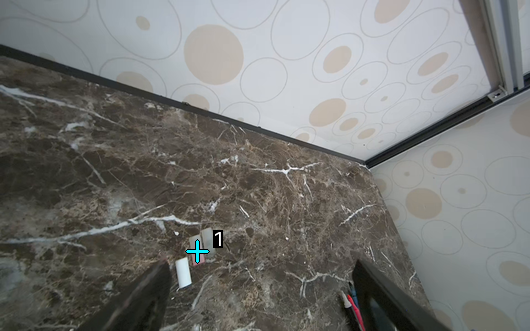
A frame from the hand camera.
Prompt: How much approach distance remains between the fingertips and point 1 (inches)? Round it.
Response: Roughly 5 inches ahead of the tips.

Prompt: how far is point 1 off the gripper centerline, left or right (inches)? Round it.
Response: 4 inches to the left to line up with point 1.

